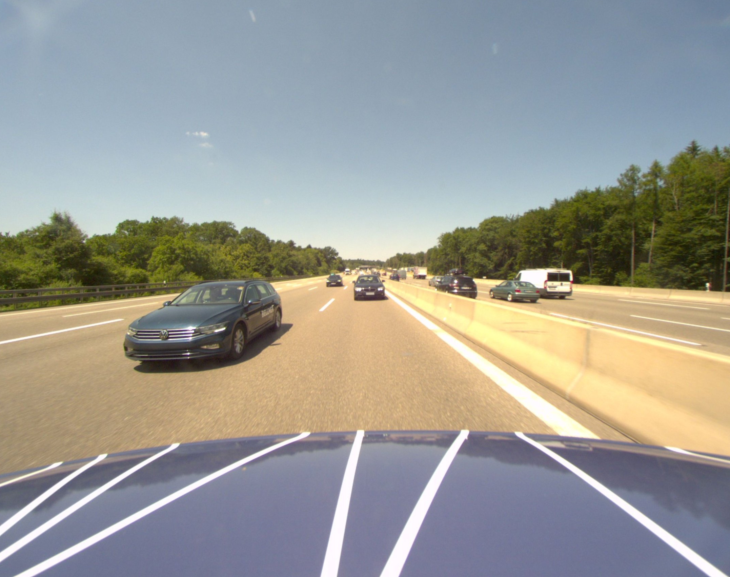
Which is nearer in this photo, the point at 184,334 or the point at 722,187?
the point at 184,334

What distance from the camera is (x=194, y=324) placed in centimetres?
530

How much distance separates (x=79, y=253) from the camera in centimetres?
2652

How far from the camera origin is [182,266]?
4094 centimetres

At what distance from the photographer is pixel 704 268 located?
47.3 metres

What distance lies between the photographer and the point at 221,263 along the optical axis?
5294cm

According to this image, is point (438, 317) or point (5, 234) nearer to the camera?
point (438, 317)

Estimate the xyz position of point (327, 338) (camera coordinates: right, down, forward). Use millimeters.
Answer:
(-970, 1277, 7931)

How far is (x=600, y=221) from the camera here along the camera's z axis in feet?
222

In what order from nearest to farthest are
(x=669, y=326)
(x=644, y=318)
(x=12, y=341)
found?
(x=12, y=341), (x=669, y=326), (x=644, y=318)

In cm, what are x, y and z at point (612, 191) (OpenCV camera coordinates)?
(5456, -2142, 6839)

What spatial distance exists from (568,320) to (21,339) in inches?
728

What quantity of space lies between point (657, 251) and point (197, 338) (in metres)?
67.4

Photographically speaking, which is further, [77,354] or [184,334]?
[77,354]

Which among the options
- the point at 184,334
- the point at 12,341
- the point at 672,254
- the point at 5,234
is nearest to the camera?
the point at 184,334

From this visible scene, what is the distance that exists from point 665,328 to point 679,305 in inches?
532

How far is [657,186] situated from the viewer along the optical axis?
52.5 meters

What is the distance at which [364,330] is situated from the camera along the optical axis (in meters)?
9.04

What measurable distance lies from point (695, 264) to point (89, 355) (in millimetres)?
67144

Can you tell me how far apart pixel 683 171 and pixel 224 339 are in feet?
235

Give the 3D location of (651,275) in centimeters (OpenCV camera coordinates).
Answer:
(4713, -221, 5168)

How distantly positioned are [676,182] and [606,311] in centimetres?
5227

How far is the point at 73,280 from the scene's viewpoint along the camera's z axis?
25366 mm
